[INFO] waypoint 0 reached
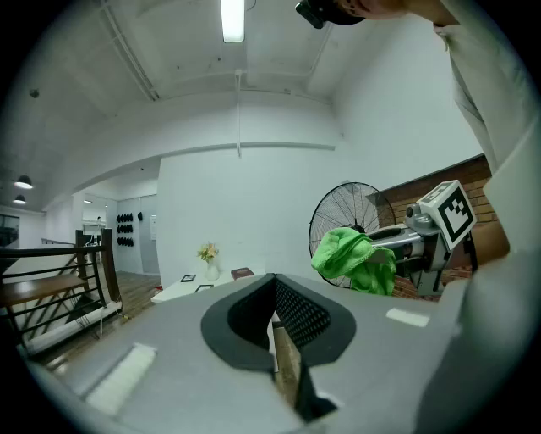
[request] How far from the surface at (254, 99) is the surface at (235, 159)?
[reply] about 1.04 m
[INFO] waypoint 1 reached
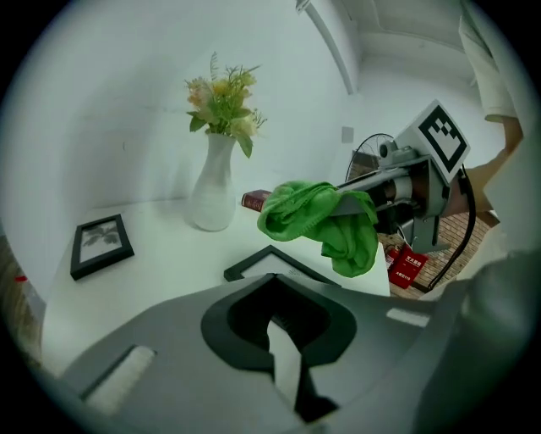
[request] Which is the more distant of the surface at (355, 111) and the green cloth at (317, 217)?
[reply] the surface at (355, 111)
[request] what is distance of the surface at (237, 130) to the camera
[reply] about 0.19 m
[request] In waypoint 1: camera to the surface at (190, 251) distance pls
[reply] about 0.19 m
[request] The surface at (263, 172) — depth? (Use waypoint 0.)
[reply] about 1.38 m
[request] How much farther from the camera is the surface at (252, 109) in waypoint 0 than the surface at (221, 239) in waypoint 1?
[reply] 1.17 m
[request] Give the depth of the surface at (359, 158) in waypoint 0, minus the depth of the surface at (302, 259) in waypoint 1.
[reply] 1.11 m
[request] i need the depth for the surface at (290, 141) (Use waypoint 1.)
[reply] about 0.70 m
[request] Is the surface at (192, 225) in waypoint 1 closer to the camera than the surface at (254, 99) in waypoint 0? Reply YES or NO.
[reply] YES
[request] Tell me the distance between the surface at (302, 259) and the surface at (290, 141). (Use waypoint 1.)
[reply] about 0.70 m
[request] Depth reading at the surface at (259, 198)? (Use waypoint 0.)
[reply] about 1.34 m
